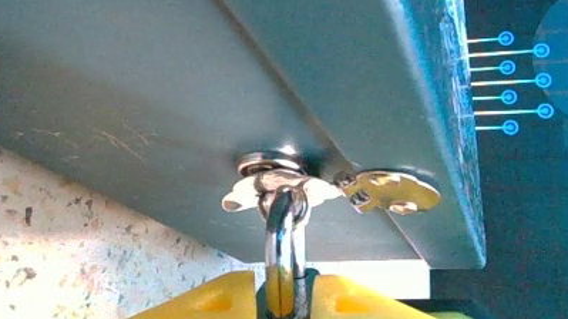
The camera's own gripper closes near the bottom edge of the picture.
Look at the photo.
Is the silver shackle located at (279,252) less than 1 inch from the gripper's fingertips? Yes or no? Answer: yes
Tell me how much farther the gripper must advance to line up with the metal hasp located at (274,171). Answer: 0.007 meters
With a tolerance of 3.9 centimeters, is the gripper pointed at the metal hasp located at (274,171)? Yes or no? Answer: yes
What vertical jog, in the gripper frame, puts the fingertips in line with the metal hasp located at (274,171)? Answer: 0.022 meters up
